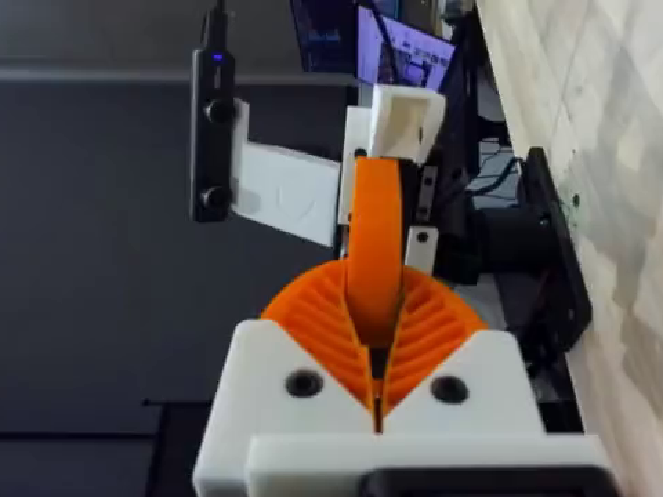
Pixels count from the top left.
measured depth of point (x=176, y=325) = 8 ft.
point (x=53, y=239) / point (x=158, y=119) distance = 3 ft.
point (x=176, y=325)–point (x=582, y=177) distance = 8 ft.
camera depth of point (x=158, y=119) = 11 ft.
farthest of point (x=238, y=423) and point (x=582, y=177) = Point (x=582, y=177).
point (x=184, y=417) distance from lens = 6 ft.
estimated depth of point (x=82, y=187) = 10 ft.
